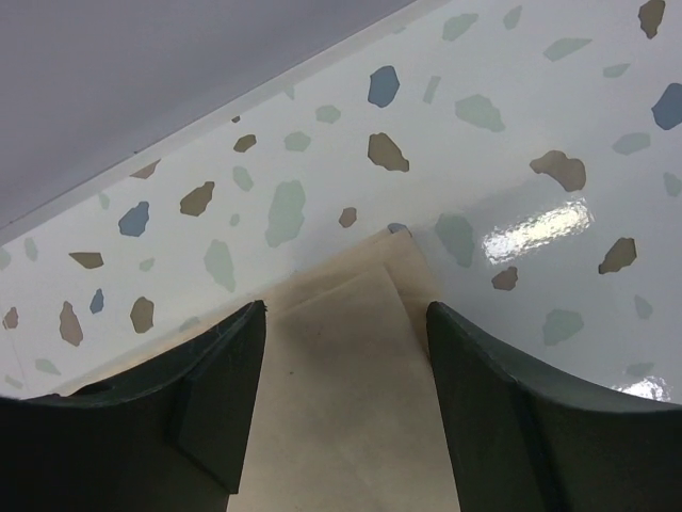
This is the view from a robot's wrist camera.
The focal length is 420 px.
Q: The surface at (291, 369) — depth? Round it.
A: Roughly 7in.
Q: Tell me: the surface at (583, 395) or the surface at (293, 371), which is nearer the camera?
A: The surface at (583, 395) is closer.
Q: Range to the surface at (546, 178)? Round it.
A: It's 6in away.
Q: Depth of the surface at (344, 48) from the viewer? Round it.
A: I'd say 6in.
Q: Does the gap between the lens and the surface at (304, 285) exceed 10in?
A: No.
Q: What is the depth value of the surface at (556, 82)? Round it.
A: About 6in from the camera.
